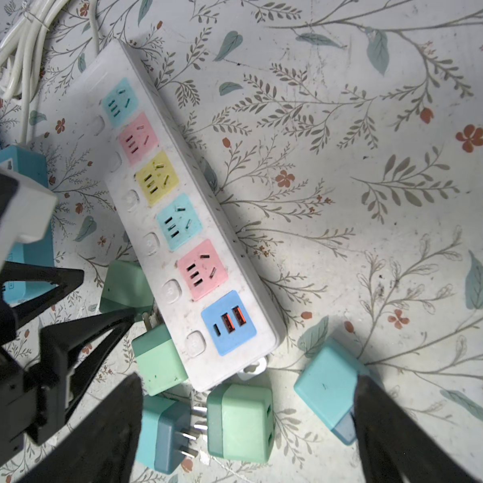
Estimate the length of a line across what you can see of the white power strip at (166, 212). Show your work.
Physical size ≈ 29.5 cm
Endpoints: (92, 63), (244, 367)
Apparent size = √((244 - 92)² + (367 - 63)²) = 340 px
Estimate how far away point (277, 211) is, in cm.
22.3
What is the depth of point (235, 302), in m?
0.197
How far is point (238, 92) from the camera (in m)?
0.244
